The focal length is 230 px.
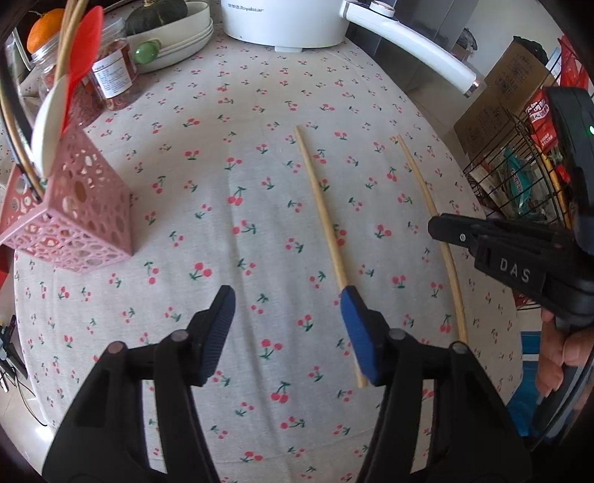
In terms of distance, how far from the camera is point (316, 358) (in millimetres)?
144

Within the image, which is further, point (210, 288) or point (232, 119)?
point (232, 119)

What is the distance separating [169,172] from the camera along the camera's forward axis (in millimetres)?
182

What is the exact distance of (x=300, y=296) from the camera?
159 millimetres

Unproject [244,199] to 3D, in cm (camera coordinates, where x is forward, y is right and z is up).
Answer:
(18.1, -3.4, 2.7)

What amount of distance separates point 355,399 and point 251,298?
11.3 centimetres

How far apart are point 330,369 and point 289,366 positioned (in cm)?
3.0

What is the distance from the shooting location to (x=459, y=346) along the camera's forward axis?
0.061m

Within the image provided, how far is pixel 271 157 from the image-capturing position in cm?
19.8

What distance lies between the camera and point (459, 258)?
0.597ft

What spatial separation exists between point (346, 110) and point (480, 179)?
0.285m

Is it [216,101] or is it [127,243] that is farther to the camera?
[216,101]

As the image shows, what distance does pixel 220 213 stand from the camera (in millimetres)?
174

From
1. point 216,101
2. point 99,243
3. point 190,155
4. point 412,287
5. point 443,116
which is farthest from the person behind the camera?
point 443,116

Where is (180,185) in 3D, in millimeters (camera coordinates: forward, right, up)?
(179, -91, 41)

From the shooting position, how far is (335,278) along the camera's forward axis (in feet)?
0.546

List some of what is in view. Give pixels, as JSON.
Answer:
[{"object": "red spoon", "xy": [87, 48]}, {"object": "white spoon", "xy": [50, 123]}]

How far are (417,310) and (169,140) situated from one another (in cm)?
27.8
